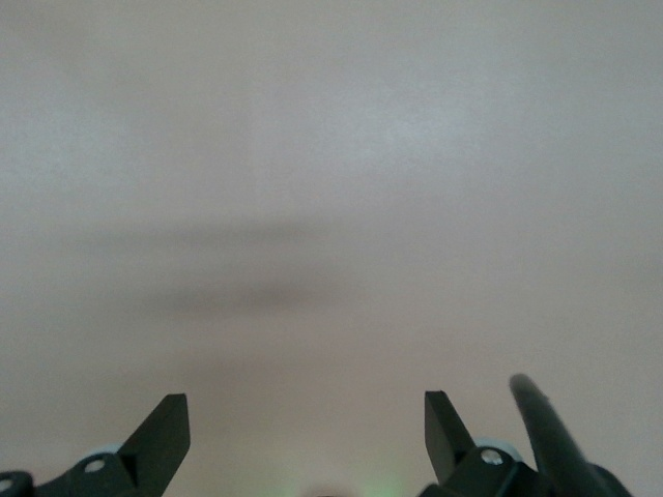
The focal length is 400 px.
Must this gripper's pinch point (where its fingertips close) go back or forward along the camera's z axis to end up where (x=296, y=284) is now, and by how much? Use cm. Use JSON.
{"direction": "forward", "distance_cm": 45.8}

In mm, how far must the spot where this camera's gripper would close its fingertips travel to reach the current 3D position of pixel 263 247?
462

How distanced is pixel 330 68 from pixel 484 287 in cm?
39.8

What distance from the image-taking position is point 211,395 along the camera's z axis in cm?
65.7

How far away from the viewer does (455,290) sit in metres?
0.623

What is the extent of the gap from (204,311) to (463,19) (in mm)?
571

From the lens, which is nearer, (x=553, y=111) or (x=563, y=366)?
(x=553, y=111)

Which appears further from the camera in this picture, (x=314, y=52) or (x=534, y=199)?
(x=534, y=199)

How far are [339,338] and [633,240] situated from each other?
1.562 ft

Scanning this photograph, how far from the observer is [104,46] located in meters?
0.558

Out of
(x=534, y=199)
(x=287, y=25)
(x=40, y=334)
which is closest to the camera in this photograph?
(x=287, y=25)

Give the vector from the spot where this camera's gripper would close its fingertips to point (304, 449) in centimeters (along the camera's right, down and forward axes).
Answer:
(-4.0, 27.9, 51.3)

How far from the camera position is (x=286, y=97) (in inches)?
22.46

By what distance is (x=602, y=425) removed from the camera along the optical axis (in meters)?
0.666

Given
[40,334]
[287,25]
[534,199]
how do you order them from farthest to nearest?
[40,334] > [534,199] > [287,25]

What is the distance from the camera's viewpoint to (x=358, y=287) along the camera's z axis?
0.622 metres

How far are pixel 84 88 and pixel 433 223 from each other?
1.781 feet

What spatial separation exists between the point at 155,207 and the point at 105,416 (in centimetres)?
36.6

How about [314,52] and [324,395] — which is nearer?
[314,52]

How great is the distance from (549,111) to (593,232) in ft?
0.640

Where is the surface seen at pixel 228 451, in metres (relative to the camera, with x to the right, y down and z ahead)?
(-0.180, 0.344, 0.677)

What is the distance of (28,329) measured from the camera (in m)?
0.635

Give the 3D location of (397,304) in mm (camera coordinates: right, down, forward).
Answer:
(99, 86, 627)

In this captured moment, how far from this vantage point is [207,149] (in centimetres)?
58.5

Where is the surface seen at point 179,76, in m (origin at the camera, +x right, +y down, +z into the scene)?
(-0.219, -0.248, 0.566)

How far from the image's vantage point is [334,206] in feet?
1.966

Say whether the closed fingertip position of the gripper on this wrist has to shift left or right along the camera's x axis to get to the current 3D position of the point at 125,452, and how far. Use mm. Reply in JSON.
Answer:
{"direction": "left", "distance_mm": 49}
